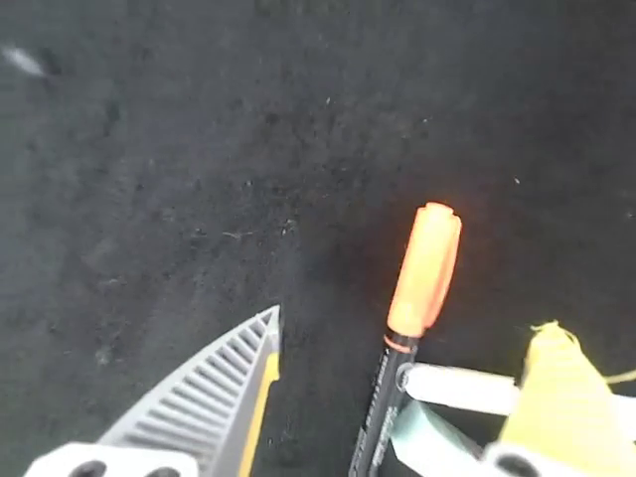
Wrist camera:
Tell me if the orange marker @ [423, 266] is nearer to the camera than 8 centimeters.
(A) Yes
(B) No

(B)

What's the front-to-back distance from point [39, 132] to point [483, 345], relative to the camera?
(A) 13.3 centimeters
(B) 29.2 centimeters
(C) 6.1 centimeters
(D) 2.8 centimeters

(D)

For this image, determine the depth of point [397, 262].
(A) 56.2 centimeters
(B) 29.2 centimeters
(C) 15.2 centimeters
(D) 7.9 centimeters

(C)

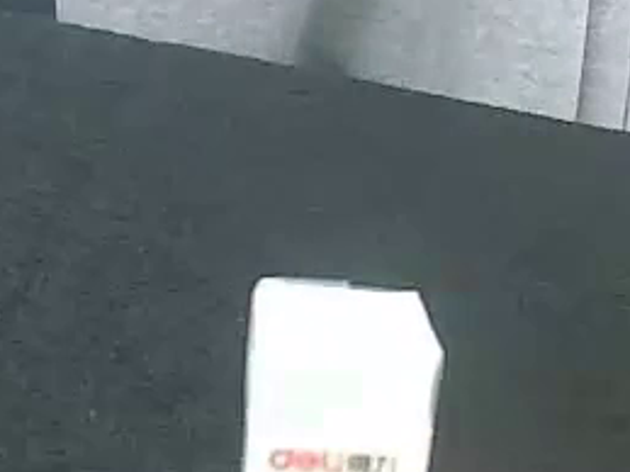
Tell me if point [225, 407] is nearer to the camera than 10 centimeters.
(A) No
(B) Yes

(A)

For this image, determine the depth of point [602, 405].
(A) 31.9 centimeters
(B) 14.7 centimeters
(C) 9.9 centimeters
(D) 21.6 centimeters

(A)

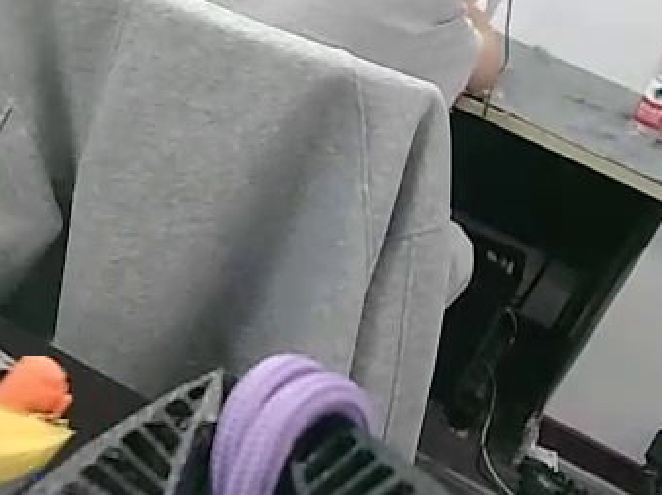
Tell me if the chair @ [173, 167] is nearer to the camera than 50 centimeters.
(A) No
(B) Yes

(A)

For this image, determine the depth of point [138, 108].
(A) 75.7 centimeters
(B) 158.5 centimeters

(A)

